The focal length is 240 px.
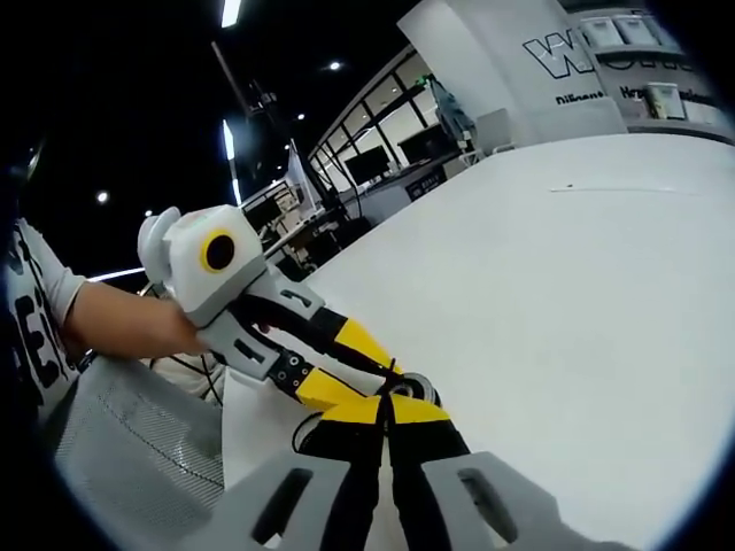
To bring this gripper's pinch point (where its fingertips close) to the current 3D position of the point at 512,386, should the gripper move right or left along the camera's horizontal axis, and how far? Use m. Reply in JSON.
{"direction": "right", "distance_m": 0.074}

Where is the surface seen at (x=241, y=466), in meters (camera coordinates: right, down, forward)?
(-0.124, 0.168, 0.146)

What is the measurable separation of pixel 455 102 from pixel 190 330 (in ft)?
8.141

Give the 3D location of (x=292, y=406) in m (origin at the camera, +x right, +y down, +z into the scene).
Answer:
(-0.081, 0.117, 0.197)

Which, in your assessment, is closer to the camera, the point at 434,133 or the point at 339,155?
the point at 434,133

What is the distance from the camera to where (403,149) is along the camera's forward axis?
2.921 m

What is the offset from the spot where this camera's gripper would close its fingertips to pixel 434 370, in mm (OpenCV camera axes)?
(36, 1, 36)

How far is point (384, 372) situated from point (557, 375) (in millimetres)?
106

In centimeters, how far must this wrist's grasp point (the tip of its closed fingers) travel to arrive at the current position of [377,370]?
2.2

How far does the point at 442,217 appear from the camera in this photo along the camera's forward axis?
44.6cm

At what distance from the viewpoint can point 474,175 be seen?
651 millimetres

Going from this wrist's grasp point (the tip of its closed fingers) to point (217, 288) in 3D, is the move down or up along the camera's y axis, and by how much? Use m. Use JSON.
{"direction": "up", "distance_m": 0.057}

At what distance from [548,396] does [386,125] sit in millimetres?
4101

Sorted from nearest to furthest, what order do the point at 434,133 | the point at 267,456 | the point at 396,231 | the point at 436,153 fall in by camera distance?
the point at 267,456, the point at 396,231, the point at 436,153, the point at 434,133

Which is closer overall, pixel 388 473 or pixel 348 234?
pixel 388 473

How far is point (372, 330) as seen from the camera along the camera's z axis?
0.244 metres

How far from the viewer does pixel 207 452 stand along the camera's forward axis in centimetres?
17.0

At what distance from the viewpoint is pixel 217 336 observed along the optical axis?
0.438 feet

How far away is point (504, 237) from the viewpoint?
0.863ft

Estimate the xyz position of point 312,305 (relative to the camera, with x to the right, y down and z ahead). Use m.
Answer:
(-0.045, 0.017, 0.164)

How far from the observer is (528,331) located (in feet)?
0.464

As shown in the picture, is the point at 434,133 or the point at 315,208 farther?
the point at 434,133

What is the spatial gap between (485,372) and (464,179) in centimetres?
67.7

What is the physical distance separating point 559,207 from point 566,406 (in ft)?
0.894

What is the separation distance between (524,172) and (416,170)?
1705 millimetres

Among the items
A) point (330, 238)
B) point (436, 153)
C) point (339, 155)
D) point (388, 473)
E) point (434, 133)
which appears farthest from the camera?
point (339, 155)

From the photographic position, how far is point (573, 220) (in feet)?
0.679
